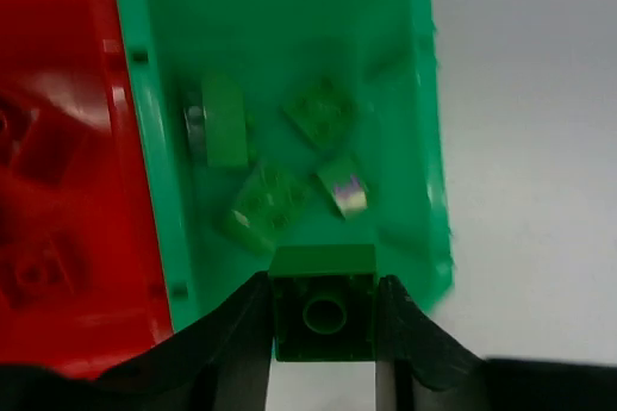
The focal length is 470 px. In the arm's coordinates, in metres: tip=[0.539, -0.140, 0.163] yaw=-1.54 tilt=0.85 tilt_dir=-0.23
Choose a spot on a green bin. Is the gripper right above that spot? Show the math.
Green bin: pixel (436, 178)
Spot straight below the gripper: (318, 285)
Gap right in the picture: about 0.062 m
Gap up in the picture: about 0.037 m
Picture right, in the arm's axes = (cos(yaw), sin(yaw)) = (cos(-1.54), sin(-1.54)) = (0.031, -1.000)
Picture up, in the arm's axes = (-sin(yaw), cos(yaw)) = (1.000, 0.031)
Move = gap right * picture right + gap up * picture up = 0.062 * (0.031, -1.000) + 0.037 * (1.000, 0.031) = (0.039, -0.061) m
Target = tip + move = (0.539, -0.140) + (0.039, -0.061) = (0.578, -0.201) m
Distance to move = sqrt(0.039^2 + (-0.061)^2) = 0.072 m
Lined up (within 0.02 m)? 0.072 >= 0.02, so no
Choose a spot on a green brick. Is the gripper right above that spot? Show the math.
Green brick: pixel (323, 318)
Spot straight below the gripper: (318, 285)
Gap right in the picture: about -0.001 m
Gap up in the picture: about -0.008 m
Picture right, in the arm's axes = (cos(yaw), sin(yaw)) = (cos(-1.54), sin(-1.54)) = (0.031, -1.000)
Picture up, in the arm's axes = (-sin(yaw), cos(yaw)) = (1.000, 0.031)
Move = gap right * picture right + gap up * picture up = -0.001 * (0.031, -1.000) + (-0.008) * (1.000, 0.031) = (-0.008, 0.001) m
Target = tip + move = (0.539, -0.140) + (-0.008, 0.001) = (0.531, -0.139) m
Distance to move = sqrt((-0.008)^2 + 0.001^2) = 0.008 m
Lined up (within 0.02 m)? 0.008 < 0.02, so yes
